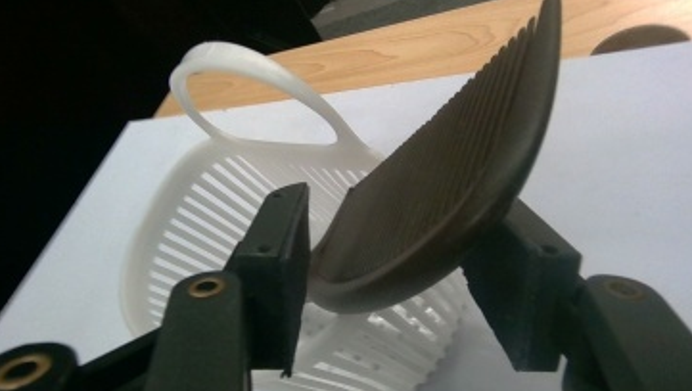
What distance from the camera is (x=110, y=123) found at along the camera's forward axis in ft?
3.87

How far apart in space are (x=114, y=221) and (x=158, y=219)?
0.26 m

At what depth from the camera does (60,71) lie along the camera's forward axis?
1075mm

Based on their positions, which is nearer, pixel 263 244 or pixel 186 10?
pixel 263 244

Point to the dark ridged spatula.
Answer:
(441, 177)

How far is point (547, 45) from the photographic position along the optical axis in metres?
0.06

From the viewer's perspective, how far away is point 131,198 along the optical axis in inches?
17.01

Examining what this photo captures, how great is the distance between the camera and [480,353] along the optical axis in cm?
18.0

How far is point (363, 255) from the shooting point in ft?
0.27

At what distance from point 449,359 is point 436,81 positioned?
0.597ft

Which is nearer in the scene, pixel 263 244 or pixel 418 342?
pixel 263 244

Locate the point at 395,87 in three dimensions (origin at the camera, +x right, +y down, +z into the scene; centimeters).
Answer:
(3.7, -7.9, 30.5)

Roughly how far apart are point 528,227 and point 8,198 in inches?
48.27

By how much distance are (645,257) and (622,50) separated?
143 millimetres

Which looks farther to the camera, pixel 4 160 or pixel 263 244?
pixel 4 160

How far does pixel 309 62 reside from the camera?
1.408ft

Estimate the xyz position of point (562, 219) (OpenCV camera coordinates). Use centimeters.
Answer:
(10.0, 1.1, 19.1)

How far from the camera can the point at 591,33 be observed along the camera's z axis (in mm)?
263
